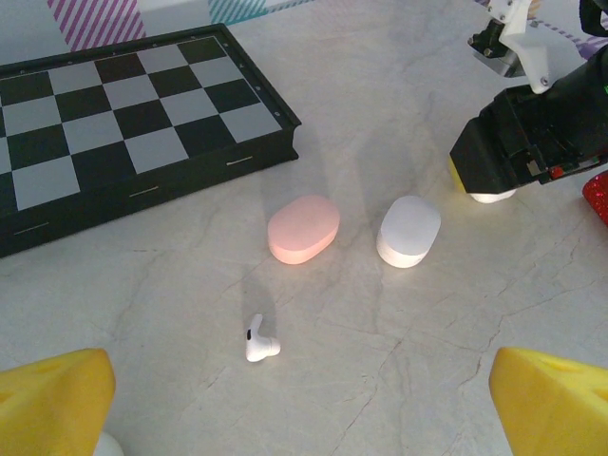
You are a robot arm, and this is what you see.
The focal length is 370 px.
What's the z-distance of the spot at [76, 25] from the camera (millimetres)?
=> It's roughly 400 millimetres from the lens.
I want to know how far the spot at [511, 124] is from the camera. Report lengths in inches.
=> The depth is 9.6 inches.
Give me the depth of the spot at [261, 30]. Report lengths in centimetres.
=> Somewhere near 47.9 centimetres.
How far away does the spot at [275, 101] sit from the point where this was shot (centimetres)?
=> Around 33.0 centimetres.
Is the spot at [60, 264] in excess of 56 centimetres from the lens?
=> Nope.
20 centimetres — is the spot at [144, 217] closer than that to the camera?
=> Nope.
